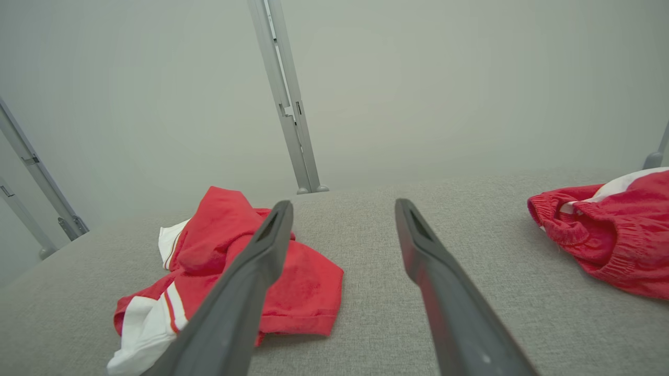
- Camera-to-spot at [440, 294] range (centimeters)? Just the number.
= 7.0
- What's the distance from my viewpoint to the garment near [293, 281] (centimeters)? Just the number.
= 23.8
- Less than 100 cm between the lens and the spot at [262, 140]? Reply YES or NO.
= YES
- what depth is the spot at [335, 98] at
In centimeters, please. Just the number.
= 69.0
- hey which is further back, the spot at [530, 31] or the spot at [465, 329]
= spot at [530, 31]
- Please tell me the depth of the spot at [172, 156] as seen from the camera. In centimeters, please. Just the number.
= 84.1
